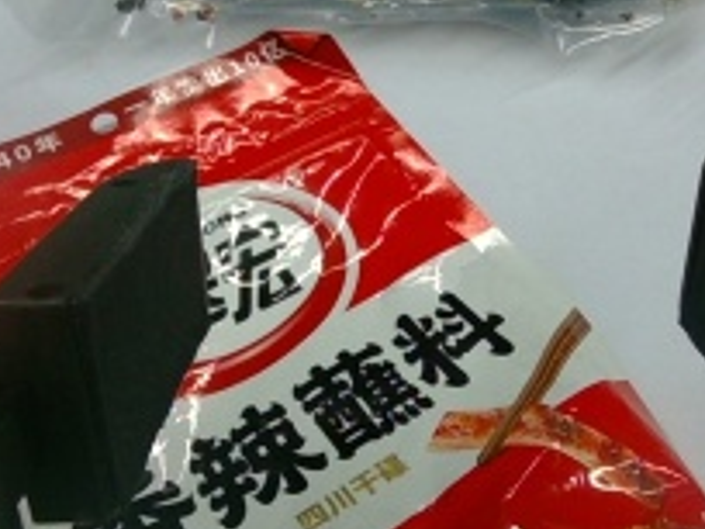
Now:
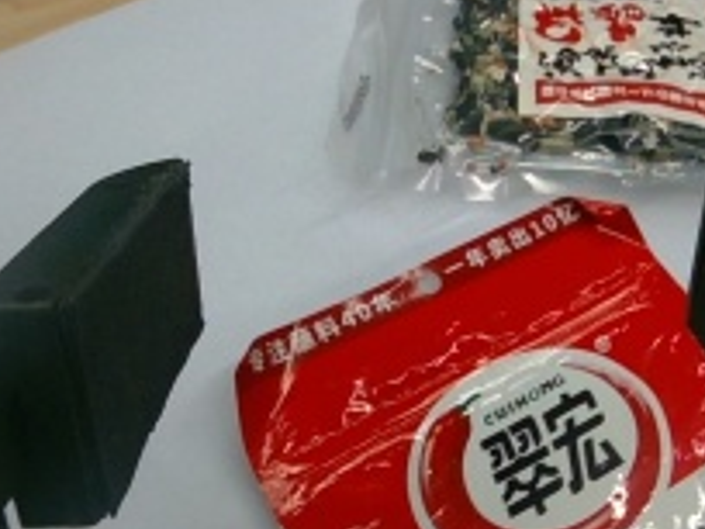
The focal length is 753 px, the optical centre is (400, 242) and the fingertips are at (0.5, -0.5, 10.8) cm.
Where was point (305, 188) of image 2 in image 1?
[0, 50]
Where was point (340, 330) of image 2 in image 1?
out of view
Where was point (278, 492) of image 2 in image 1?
out of view
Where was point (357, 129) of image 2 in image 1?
out of view
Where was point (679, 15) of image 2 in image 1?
out of view
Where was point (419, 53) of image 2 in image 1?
out of view
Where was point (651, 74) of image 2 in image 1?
out of view
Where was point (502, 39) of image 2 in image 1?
out of view
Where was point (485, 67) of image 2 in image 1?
out of view
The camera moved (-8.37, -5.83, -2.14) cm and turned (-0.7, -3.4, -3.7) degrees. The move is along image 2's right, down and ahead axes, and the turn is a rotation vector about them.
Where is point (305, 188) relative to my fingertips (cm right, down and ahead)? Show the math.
In image 1: (0, 50)
Lens distortion: small
With the camera's turn undone = (0, 50) rotated by (0.7, 3.4, 3.7) degrees = (67, 22)
Parallax in x = 67 - 305 = -238 px
Pixels from centre = 67 - 400 = -333 px
Depth = (focal length * move right - pixels from centre * move ahead) / parallax = (753 * (-8.37) - (-333) * (-2.14)) / (-238) = (-6302.61 - 712.62) / (-238) = -7015.23 / (-238) = 29.5 cm
Right of the camera = (x - centre x) * depth / focal length = (305 - 400) * 29.5 / 753 = -3.7 cm
Down from the camera = (y - centre y) * depth / focal length = (188 - 242) * 29.5 / 753 = -2.1 cm
From the fingertips = (right, down, depth) - fingertips = (-3.7, -2.1, 29.5) - (0.5, -0.5, 10.8) = (-4.2, -1.6, 18.7) cm
Between the fingers? no
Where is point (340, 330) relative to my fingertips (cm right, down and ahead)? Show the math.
In image 1: out of view, so can't triangulate
Estimated depth: about 24.2 cm
Right of the camera = (x - centre x) * depth / focal length = (340 - 400) * 24.2 / 753 = -1.9 cm
Down from the camera = (y - centre y) * depth / focal length = (330 - 242) * 24.2 / 753 = 2.8 cm
From the fingertips = (right, down, depth) - fingertips = (-1.9, 2.8, 24.2) - (0.5, -0.5, 10.8) = (-2.4, 3.3, 13.4) cm
Between the fingers? no
